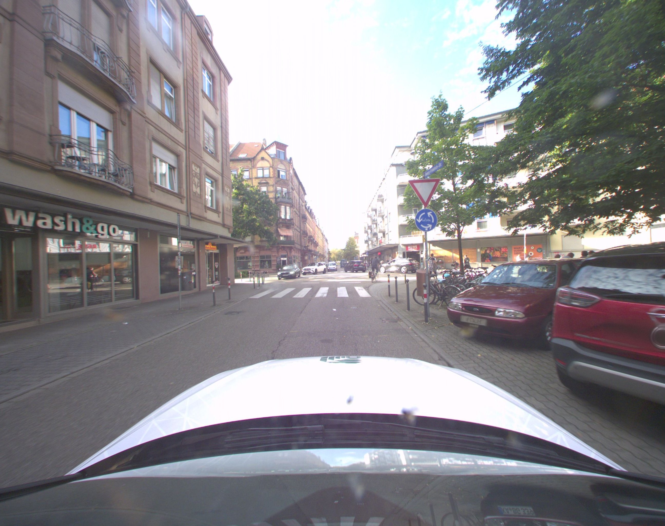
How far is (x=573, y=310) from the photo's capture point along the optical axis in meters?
2.39

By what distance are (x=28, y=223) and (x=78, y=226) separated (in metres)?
1.16

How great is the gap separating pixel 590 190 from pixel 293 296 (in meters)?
9.88

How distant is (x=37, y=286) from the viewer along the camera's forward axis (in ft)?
26.1

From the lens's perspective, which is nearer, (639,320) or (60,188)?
(639,320)

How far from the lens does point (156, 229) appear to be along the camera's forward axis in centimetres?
1056

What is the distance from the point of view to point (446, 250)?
31239 mm

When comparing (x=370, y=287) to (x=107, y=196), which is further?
(x=370, y=287)

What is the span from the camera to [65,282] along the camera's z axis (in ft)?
24.8

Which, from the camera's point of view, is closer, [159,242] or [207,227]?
[159,242]

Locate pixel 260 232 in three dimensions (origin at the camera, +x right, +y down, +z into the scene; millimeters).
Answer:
(-10348, -3886, 33723)

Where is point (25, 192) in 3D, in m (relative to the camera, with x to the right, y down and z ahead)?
(-6.74, -1.47, 5.38)

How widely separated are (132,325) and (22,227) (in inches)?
144

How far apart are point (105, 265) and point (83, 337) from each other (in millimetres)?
5644

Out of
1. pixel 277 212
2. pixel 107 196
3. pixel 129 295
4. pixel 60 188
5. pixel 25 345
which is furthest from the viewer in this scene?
pixel 277 212

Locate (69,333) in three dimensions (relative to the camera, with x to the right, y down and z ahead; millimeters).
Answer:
(-6131, 1629, 5695)

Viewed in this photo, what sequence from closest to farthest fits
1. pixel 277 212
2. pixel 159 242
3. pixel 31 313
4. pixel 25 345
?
1. pixel 25 345
2. pixel 31 313
3. pixel 159 242
4. pixel 277 212

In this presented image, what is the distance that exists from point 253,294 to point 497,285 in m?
10.6

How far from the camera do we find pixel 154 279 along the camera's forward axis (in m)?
10.6

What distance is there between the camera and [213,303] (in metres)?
9.84

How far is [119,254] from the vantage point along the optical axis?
972 cm

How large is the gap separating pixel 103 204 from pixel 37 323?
4.13 meters

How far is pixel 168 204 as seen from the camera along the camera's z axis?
11.9 meters
